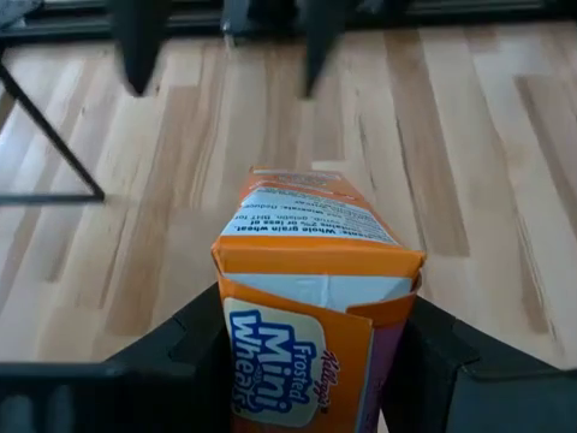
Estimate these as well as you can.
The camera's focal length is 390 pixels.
Q1. what depth is the spot at pixel (411,46) at
[inches]
A1. 18.6 in

Q2. what depth is the spot at pixel (202,254) at
[inches]
A2. 13.5 in

Q3. what depth is the spot at pixel (142,129) at
[inches]
A3. 16.6 in

Q4. what depth is the spot at pixel (297,297) at
[inches]
A4. 2.7 in

Q5. what depth is the spot at pixel (566,164) at
[inches]
A5. 14.8 in

Q6. what depth is the spot at pixel (280,356) at
[inches]
A6. 2.8 in

Q7. How far do you reckon the spot at pixel (142,129) is from the spot at pixel (202,254)? [inches]
A7. 6.8 in

Q8. How far off is the spot at pixel (398,37) from the spot at pixel (280,356)? [inches]
A8. 19.5 in

